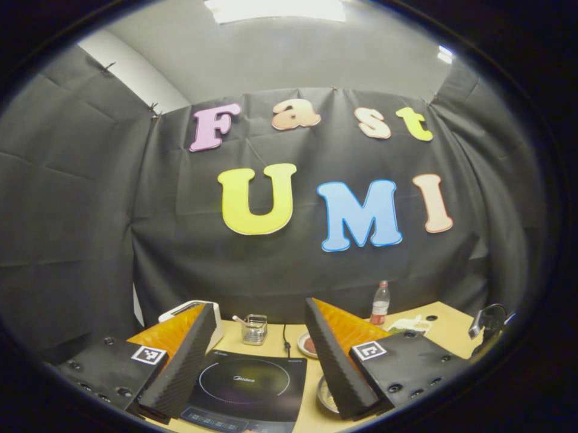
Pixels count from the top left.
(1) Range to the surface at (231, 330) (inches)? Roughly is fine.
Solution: Approx. 25 inches
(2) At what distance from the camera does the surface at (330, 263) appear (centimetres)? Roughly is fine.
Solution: Approx. 75 centimetres
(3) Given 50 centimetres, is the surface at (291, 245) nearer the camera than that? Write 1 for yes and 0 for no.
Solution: 0
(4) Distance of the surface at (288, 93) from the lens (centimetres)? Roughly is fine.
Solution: Approx. 98 centimetres
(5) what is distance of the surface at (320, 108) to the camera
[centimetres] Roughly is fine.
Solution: Approx. 93 centimetres
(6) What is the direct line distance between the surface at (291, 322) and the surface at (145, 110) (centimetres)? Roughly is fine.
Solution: Approx. 176 centimetres
